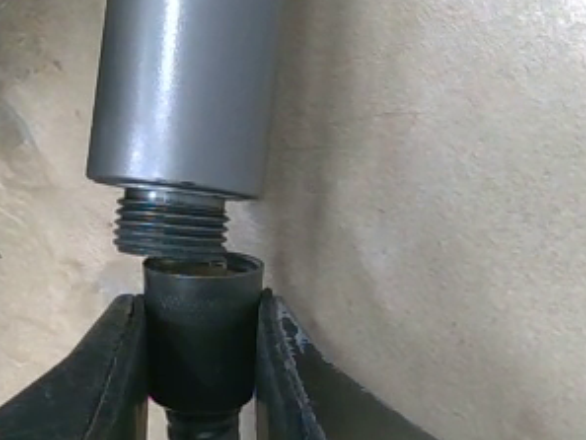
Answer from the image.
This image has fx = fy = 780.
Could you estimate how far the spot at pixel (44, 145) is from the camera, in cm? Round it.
19
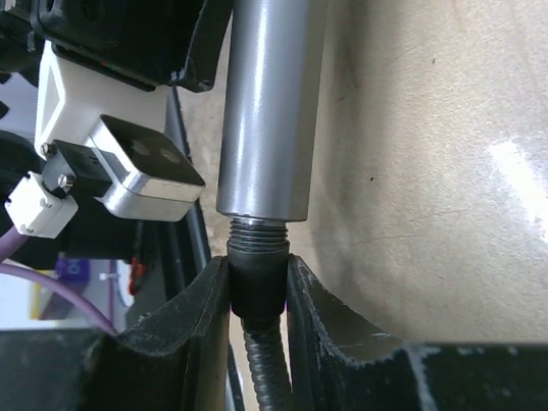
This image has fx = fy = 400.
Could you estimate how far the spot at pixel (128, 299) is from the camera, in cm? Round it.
37
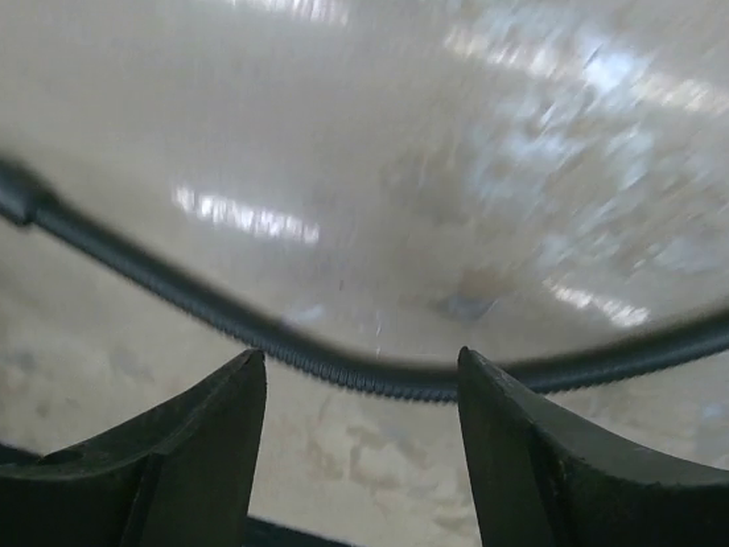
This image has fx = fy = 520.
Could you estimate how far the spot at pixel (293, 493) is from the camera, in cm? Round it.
26
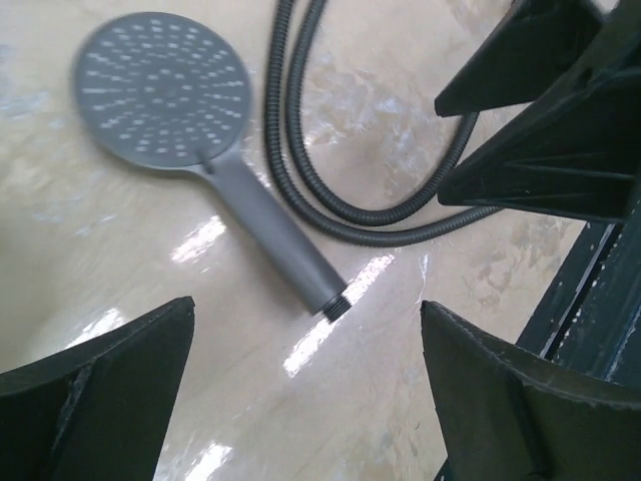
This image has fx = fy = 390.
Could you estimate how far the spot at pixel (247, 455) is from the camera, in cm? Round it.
27
